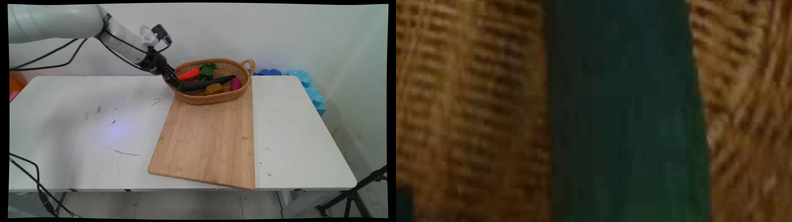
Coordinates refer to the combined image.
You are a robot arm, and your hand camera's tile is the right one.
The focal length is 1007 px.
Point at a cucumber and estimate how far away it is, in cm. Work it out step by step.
Position in the image: (613, 29)
Opposite edges: (545, 35), (688, 25)
Size in pixels = sqrt((688 - 545)**2 + (35 - 25)**2) = 143 px
Actual size ~ 3.8 cm
Depth = focal length * actual size / size in pixels = 1007 * 3.8 / 143 = 26.8 cm
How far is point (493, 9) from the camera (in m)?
0.339
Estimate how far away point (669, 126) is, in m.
0.249
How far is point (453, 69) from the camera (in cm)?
33.4
